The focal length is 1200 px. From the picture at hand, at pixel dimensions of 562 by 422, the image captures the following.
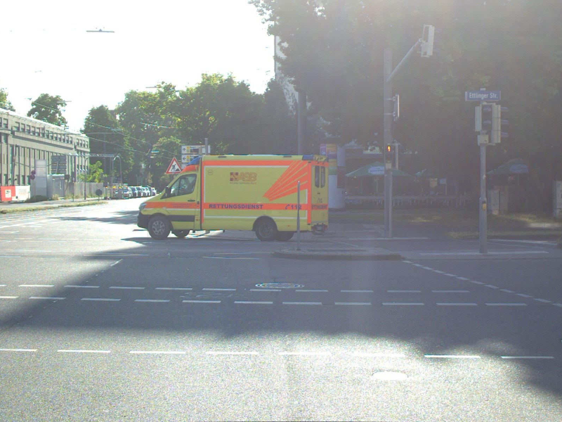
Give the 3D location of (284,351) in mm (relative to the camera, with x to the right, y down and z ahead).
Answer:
(32, 1347, 11615)

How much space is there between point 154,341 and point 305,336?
167 cm

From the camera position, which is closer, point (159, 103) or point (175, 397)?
point (175, 397)

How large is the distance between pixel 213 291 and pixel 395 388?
28.2ft

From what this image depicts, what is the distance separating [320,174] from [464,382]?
27.5 m

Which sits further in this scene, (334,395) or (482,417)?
(334,395)

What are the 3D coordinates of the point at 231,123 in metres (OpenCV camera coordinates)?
(-3.30, -5.72, 79.80)

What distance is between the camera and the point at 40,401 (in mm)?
8806

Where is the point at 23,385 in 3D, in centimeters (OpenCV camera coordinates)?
(-203, 136, 951)

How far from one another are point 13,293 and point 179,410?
918 cm

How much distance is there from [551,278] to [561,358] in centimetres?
898

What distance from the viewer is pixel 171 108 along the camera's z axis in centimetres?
7875

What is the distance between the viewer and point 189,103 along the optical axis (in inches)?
3004

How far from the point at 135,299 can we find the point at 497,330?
17.5ft

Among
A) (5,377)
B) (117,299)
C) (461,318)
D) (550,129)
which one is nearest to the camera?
(5,377)

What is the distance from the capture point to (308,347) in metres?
11.9

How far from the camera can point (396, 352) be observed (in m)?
11.8

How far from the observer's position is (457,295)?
1776 centimetres

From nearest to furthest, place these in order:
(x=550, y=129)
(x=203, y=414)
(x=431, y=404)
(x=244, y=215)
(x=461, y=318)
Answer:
(x=203, y=414) → (x=431, y=404) → (x=461, y=318) → (x=244, y=215) → (x=550, y=129)

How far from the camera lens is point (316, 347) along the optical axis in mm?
11898

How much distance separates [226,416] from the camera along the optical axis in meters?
8.37

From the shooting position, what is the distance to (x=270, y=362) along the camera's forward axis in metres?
11.0

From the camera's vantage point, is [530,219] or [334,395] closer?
[334,395]
